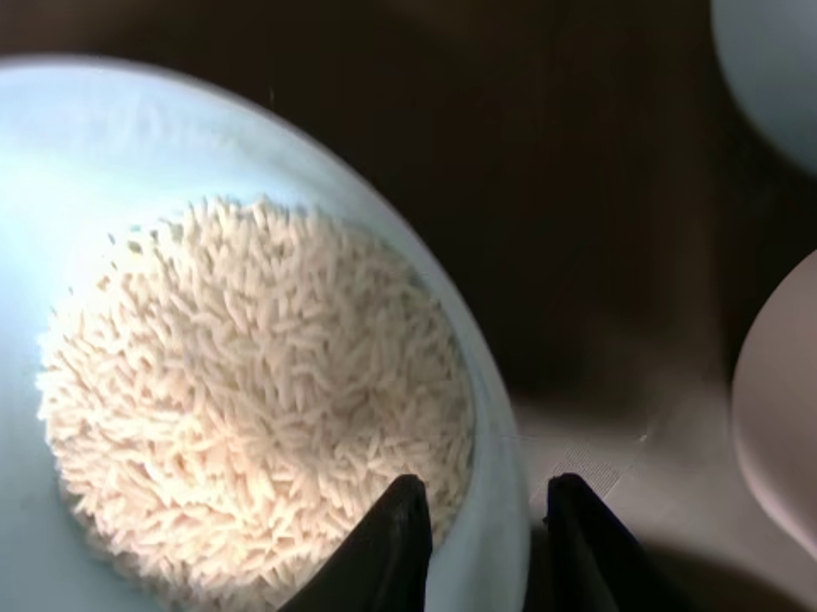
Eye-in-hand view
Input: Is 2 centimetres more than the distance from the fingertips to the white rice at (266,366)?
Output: Nope.
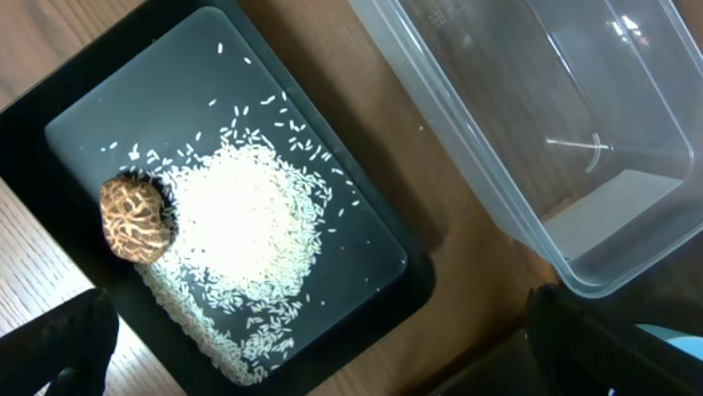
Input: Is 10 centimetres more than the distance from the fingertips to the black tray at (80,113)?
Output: Nope.
